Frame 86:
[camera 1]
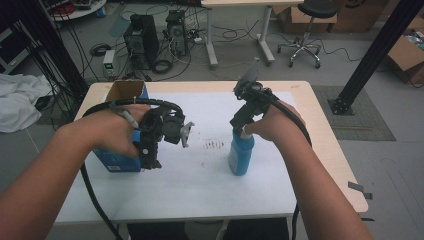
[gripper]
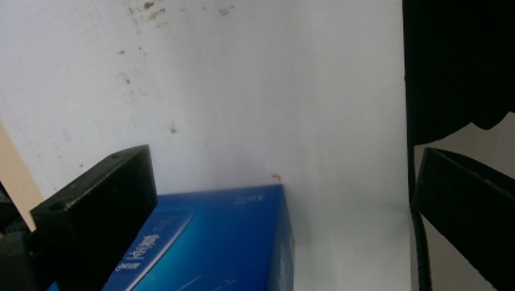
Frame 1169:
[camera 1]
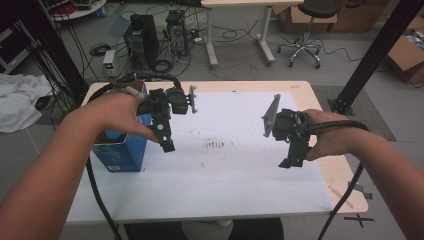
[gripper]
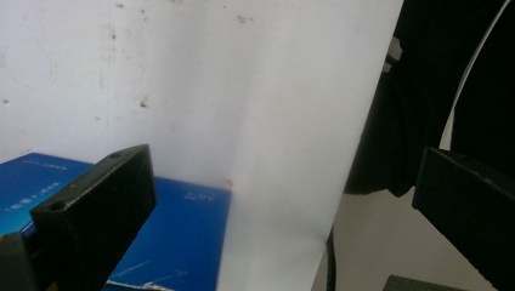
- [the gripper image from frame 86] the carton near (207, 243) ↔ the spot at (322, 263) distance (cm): 18
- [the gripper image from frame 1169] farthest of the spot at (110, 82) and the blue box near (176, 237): spot at (110, 82)
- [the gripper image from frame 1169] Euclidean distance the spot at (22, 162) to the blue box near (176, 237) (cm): 21
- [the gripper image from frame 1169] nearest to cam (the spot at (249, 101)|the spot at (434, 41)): spot at (249, 101)
